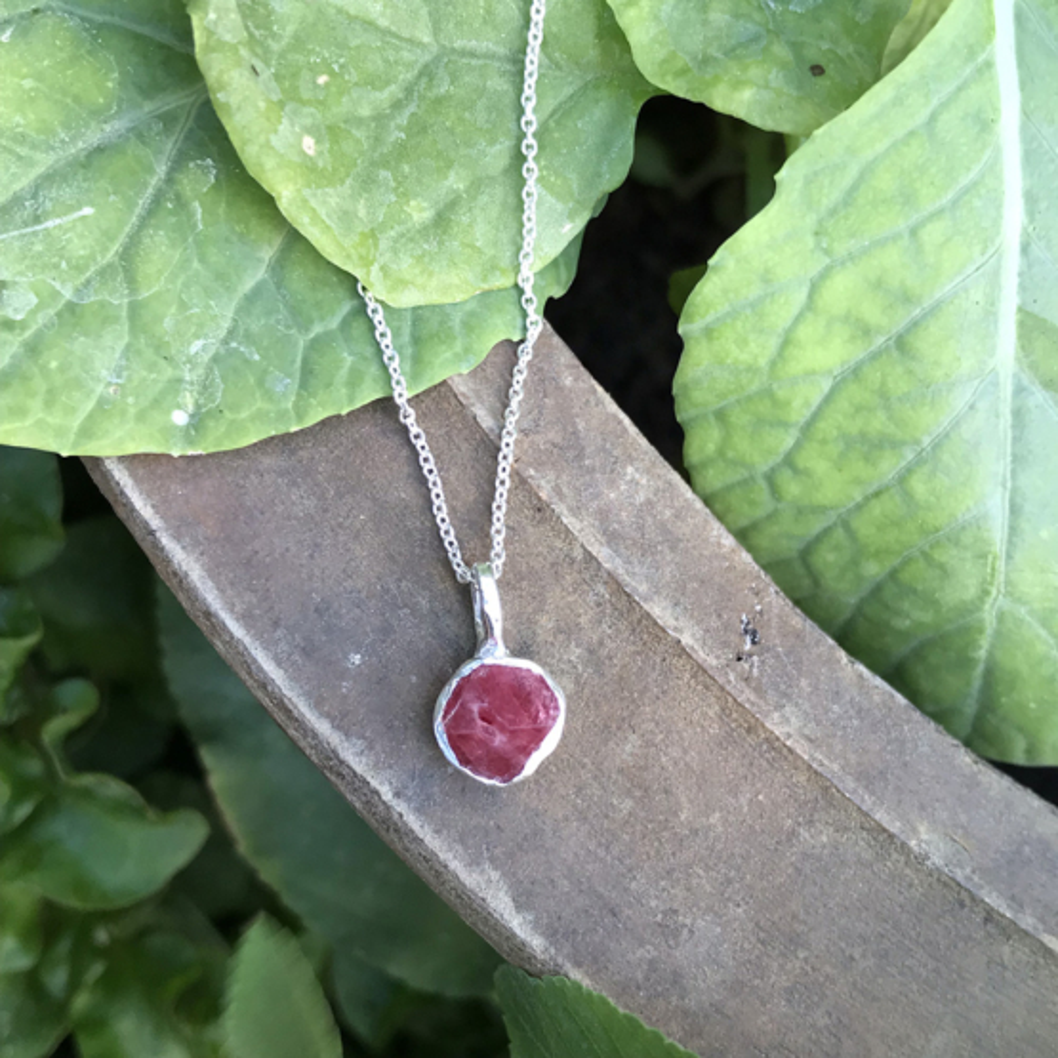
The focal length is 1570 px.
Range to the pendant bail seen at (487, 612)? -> 0.134 meters
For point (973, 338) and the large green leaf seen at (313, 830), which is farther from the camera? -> The large green leaf seen at (313, 830)
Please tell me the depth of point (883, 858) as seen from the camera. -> 0.134 meters
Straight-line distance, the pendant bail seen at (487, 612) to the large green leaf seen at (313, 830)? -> 0.039 meters
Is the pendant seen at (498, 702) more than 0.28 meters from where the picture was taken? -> No
